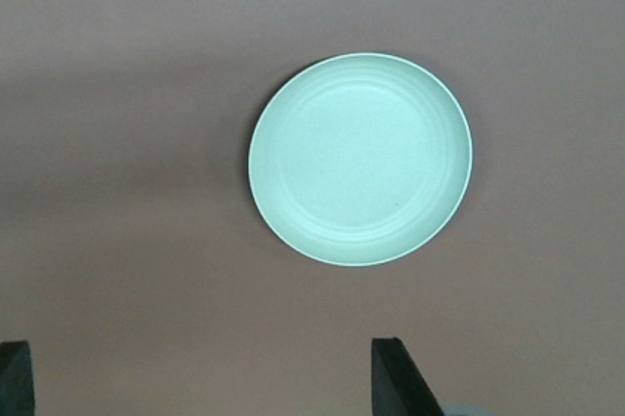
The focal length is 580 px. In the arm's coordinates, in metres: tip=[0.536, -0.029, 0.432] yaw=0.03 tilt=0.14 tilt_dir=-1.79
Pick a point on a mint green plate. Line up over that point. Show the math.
Mint green plate: pixel (360, 146)
Spot straight below the gripper: (240, 91)
Offset right in the picture ~ 0.123 m
Offset up in the picture ~ -0.057 m
Picture right, in the arm's axes = (cos(yaw), sin(yaw)) = (cos(0.03), sin(0.03)) = (1.000, 0.030)
Picture up, in the arm's axes = (-sin(yaw), cos(yaw)) = (-0.030, 1.000)
Move = offset right * picture right + offset up * picture up = 0.123 * (1.000, 0.030) + (-0.057) * (-0.030, 1.000) = (0.125, -0.053) m
New position = tip + move = (0.536, -0.029) + (0.125, -0.053) = (0.661, -0.082) m
Length of the move = sqrt(0.125**2 + (-0.053)**2) = 0.136 m
Lined up before moving (within 0.02 m)? 0.136 >= 0.02, so no
